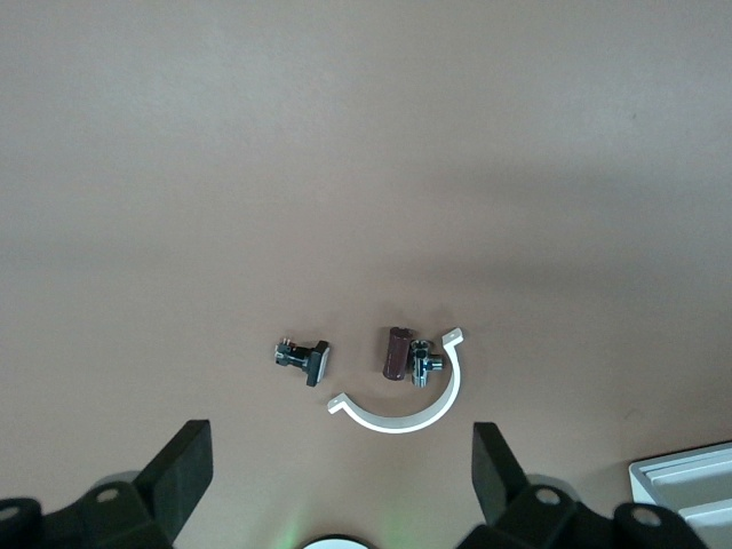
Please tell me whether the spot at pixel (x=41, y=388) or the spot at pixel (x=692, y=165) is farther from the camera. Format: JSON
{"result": "spot at pixel (x=41, y=388)"}
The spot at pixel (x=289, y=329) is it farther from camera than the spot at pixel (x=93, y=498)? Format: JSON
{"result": true}
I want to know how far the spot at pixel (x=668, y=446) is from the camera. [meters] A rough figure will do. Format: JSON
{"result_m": 0.61}
